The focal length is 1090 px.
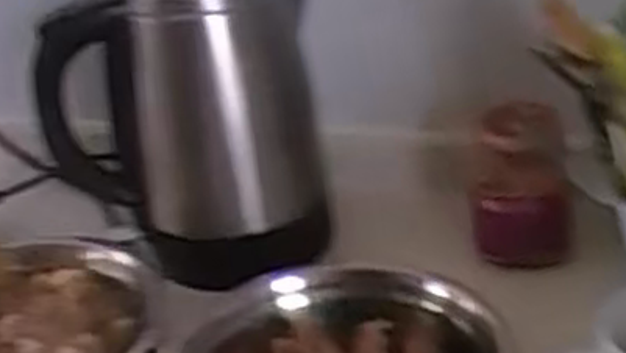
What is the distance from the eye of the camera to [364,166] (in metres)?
0.908

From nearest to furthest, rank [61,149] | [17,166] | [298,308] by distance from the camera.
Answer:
[298,308], [61,149], [17,166]

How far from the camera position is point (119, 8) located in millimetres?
752

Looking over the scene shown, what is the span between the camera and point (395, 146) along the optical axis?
2.941 ft

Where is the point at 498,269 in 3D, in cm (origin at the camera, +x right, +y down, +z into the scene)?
(13.9, 6.9, 80.0)

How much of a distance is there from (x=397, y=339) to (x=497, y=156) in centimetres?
16.9

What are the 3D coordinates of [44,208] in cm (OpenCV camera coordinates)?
(-22.2, 2.7, 92.2)

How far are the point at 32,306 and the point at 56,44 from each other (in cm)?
18.5

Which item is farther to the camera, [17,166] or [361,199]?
[17,166]

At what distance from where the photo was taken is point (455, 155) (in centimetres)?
91.7

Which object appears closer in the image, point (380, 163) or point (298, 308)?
point (298, 308)

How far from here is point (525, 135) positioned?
29.58 inches

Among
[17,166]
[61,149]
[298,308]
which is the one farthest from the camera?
[17,166]

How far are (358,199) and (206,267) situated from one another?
0.166 m

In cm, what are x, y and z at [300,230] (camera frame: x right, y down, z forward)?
(-0.9, 4.0, 80.6)

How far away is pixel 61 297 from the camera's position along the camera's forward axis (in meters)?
0.751

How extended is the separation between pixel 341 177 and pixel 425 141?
7.9 centimetres

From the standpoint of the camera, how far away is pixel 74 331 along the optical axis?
2.380ft

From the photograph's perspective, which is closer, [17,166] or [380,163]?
[380,163]

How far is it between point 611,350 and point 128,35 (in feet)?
1.262

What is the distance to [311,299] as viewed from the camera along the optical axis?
0.711m

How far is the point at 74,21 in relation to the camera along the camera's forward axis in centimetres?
76.9

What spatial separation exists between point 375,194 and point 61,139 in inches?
10.27
